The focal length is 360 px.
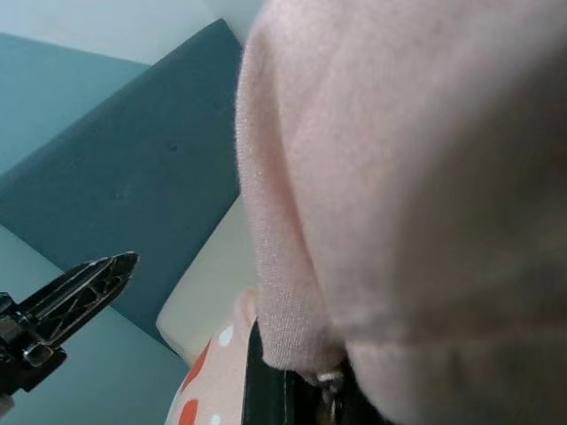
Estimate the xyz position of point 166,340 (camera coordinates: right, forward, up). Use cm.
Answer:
(-29.2, 90.9, -33.0)

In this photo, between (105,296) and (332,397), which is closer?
(332,397)

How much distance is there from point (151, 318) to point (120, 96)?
57.1cm

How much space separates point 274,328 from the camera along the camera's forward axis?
6.3 centimetres

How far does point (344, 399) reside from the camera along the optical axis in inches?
2.39

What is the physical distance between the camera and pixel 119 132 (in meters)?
0.897

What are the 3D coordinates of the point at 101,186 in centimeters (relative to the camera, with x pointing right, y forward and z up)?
(-44.2, 87.7, 5.7)

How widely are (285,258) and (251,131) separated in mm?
22

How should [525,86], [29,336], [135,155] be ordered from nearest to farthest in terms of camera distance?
1. [525,86]
2. [29,336]
3. [135,155]

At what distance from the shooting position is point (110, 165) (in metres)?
0.886

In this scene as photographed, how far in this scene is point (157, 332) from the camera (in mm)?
954

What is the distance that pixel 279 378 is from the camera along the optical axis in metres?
0.062

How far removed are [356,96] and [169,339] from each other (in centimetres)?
95.4

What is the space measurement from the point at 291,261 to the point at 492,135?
3.6cm

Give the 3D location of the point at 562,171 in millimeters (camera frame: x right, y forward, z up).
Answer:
(42, 54, 6)

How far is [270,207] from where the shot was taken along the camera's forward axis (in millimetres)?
61

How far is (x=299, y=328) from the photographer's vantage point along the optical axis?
6.0cm

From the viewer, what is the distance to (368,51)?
54mm

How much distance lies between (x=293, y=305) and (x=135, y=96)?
98.3 cm

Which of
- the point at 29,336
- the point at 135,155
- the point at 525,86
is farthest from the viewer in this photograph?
the point at 135,155

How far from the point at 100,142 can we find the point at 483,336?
962 mm

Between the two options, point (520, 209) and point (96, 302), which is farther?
point (96, 302)

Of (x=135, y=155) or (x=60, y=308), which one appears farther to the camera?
(x=135, y=155)
